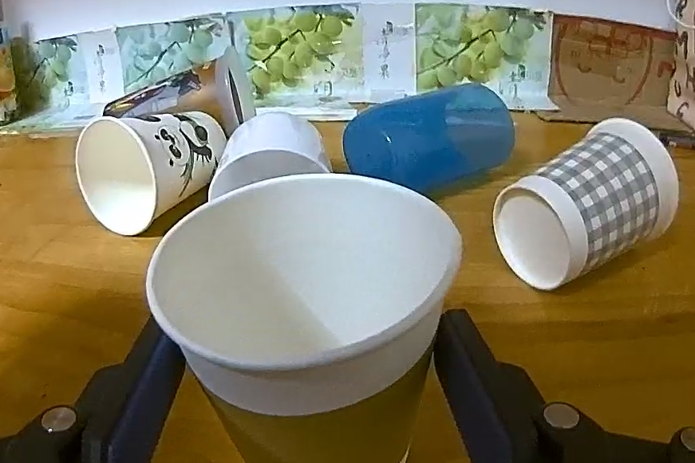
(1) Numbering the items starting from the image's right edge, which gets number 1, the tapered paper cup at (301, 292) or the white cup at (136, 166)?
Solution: The tapered paper cup.
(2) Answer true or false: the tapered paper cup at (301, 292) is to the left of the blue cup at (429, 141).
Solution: True.
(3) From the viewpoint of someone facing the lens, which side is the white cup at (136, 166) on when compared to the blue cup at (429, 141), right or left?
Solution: Right.
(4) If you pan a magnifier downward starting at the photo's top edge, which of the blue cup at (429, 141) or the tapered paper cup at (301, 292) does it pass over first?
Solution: The blue cup.
